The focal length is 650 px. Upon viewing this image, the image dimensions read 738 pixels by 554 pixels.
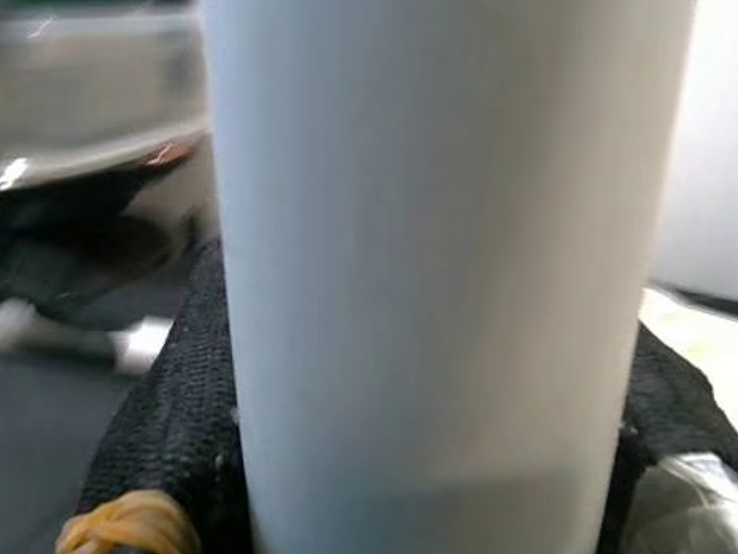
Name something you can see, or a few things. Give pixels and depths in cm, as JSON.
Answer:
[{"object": "leg", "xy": [436, 222], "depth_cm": 5.2}]

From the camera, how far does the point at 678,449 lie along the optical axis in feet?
0.214

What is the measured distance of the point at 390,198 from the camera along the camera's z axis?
5.2 centimetres

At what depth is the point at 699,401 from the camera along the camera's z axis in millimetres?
69

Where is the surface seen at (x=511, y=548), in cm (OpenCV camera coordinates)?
(1.3, 2.5, 6.2)

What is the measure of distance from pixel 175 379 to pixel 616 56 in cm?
4.9

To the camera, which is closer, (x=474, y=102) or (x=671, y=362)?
(x=474, y=102)

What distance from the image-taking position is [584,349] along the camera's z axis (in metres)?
0.062

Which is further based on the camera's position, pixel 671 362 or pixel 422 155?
pixel 671 362

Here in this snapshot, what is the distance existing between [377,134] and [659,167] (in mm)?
27

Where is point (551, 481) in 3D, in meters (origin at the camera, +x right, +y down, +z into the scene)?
(0.017, 0.019, 0.063)

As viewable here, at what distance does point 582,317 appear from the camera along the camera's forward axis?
0.197ft

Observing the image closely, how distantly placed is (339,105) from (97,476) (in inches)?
1.57

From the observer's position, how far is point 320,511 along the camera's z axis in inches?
2.30

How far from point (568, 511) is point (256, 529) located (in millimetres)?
30

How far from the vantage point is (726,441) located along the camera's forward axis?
0.066 m

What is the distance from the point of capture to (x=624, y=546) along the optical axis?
2.66 inches
